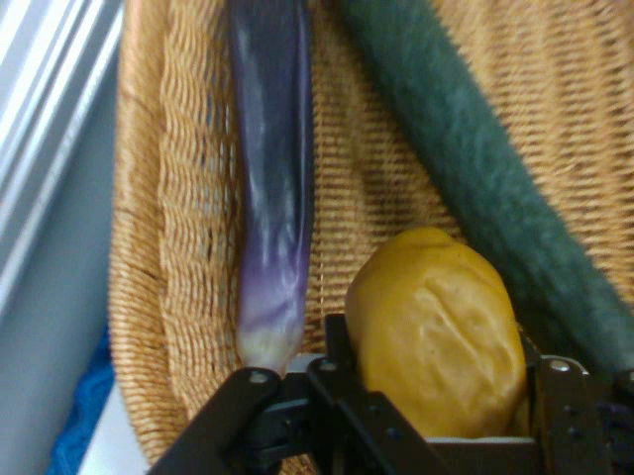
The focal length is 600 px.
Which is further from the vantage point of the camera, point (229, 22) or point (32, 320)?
point (32, 320)

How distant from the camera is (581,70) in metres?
0.284

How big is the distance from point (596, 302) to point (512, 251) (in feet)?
0.106

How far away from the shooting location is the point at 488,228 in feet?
0.741

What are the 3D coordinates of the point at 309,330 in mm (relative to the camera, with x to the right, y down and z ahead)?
(-4, 42, 269)

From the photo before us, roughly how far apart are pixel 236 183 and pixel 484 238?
11.6 cm

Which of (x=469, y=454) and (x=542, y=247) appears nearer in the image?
(x=469, y=454)

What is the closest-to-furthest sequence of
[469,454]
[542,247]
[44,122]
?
[469,454] → [542,247] → [44,122]

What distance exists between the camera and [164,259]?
243 millimetres

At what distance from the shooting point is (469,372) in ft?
0.451

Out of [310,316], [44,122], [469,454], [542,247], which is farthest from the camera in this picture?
[44,122]

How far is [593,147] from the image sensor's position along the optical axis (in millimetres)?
275

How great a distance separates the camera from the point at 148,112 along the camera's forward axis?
247 millimetres

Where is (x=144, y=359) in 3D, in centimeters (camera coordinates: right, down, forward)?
(-6.3, 4.5, 21.9)

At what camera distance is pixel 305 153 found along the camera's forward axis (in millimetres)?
270

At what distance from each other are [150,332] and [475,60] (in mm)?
195

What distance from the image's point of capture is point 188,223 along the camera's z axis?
26.1cm

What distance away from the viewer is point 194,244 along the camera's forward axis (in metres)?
0.260

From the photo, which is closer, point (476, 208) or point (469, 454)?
point (469, 454)

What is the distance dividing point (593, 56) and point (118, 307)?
0.786 ft

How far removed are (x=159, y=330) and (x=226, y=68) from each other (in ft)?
0.419

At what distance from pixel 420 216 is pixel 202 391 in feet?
0.404

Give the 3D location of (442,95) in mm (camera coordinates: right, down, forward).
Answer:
(50, -56, 239)
